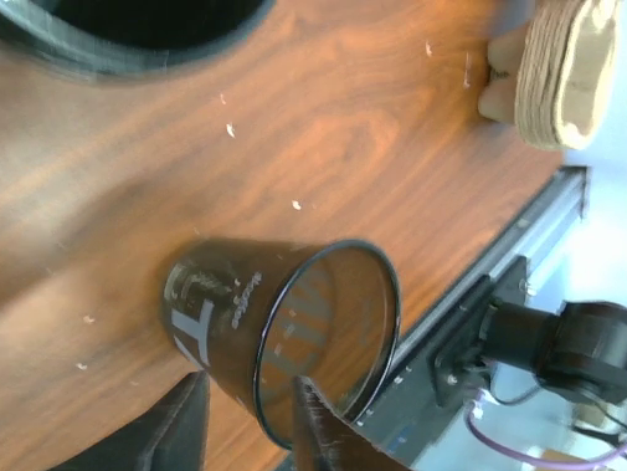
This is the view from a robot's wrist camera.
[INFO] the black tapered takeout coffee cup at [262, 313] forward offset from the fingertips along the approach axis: 28 mm
